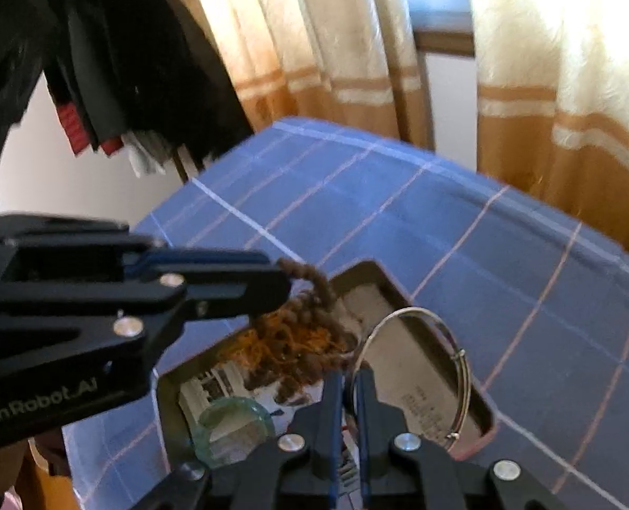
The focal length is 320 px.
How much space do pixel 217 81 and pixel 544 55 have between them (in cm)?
93.4

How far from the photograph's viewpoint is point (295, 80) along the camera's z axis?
34.56 inches

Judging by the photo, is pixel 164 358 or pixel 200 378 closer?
pixel 200 378

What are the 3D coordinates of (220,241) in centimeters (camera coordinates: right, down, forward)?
(-11.2, -1.8, 37.4)

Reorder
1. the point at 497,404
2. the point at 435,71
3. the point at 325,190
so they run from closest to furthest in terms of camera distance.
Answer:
the point at 497,404
the point at 325,190
the point at 435,71

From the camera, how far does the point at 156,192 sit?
4.386ft

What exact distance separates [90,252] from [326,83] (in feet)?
2.58

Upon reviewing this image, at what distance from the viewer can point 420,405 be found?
188mm

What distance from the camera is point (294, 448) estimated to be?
0.07 m

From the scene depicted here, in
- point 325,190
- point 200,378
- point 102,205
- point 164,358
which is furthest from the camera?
point 102,205

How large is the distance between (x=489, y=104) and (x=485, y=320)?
490 mm

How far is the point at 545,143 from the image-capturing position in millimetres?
511

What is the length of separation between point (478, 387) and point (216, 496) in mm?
143

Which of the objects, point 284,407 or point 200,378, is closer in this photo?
point 284,407

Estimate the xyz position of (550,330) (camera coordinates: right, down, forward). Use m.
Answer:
(0.176, 0.052, 0.189)

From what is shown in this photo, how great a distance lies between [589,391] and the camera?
0.15m

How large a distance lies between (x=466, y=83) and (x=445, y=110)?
0.11 metres

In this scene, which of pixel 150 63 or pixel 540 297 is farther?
pixel 150 63

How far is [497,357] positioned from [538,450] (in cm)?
7.5

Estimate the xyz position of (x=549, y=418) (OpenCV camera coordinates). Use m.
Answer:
(0.155, 0.104, 0.150)

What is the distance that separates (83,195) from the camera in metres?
1.09

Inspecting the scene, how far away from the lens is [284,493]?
0.196ft

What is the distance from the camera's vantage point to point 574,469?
0.391 ft
